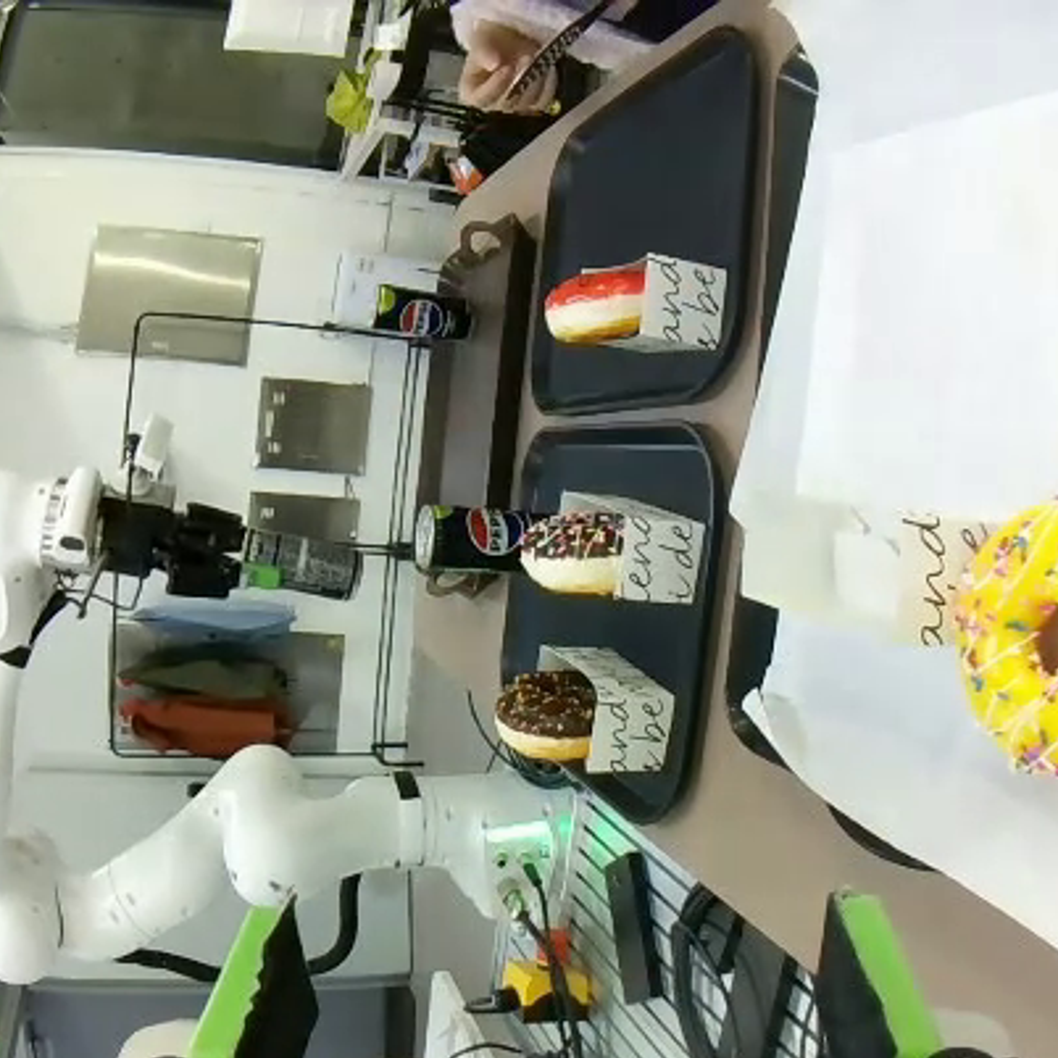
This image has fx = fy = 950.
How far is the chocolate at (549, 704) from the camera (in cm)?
65.0
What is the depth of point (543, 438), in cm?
81.5
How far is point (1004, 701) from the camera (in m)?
0.305
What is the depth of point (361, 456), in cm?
404.7
